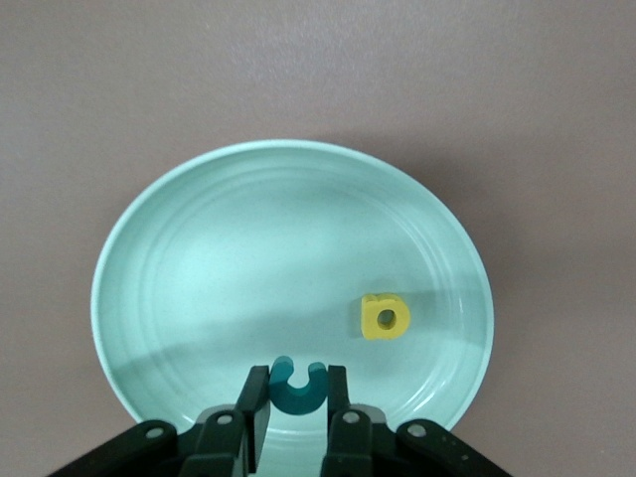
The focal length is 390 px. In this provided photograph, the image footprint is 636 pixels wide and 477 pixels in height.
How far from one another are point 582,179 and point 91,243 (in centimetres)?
25.6

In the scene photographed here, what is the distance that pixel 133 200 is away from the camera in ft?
0.651

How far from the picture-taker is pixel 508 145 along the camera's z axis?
185 millimetres

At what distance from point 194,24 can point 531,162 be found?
171mm

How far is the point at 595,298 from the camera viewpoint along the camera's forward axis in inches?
8.25

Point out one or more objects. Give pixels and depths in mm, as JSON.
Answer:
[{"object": "green plate", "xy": [179, 248], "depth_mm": 198}]

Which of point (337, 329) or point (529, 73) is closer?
point (529, 73)

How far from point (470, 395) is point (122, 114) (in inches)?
8.76

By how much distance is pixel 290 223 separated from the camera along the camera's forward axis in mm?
194

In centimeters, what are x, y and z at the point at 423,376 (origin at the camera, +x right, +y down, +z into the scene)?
(5.7, 7.4, 21.2)

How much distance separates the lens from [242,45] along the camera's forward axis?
17.4 cm

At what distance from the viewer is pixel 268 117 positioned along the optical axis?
184 mm

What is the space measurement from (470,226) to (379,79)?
0.284 feet

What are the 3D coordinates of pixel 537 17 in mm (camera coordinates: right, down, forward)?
(95, -99, 168)

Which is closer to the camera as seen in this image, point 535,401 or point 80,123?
point 80,123

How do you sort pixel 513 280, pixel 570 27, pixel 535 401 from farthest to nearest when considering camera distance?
pixel 535 401
pixel 513 280
pixel 570 27

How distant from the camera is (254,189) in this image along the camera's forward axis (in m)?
0.186

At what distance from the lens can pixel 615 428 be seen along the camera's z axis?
0.237 metres
